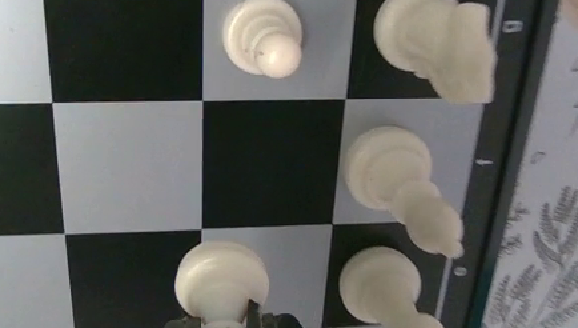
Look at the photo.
viewer distance to the point at 482,228 ... 152 millimeters
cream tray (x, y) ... not found
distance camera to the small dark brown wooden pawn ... can't see any small dark brown wooden pawn
camera range to the white pawn ... 103 millimeters
est. distance the point at 481,47 to the point at 89,104 ... 76 millimeters
